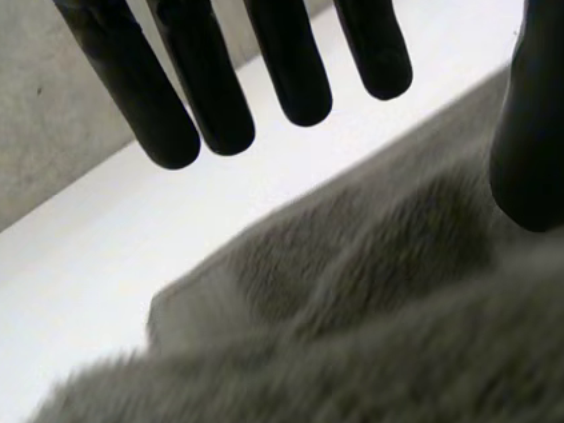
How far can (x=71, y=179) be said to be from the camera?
2.011 ft

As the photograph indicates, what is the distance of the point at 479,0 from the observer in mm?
474

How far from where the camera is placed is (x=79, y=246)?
46.6 centimetres

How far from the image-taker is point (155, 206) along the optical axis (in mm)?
457

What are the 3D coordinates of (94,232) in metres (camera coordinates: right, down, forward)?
(-0.162, 0.018, 0.473)

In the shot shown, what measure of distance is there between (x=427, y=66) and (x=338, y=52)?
0.141 m

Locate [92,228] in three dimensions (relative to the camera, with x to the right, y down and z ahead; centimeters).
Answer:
(-16.5, 1.4, 48.0)

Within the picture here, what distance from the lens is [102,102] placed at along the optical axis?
604mm

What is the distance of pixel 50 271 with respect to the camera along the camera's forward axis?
0.454 meters

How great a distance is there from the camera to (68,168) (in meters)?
0.611

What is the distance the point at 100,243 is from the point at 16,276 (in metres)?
0.091

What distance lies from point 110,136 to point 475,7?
42.1 cm

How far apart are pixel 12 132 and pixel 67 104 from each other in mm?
62

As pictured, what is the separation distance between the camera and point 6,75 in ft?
1.835

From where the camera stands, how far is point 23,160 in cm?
59.1

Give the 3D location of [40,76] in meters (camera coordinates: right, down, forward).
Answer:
(-0.255, -0.144, 0.572)
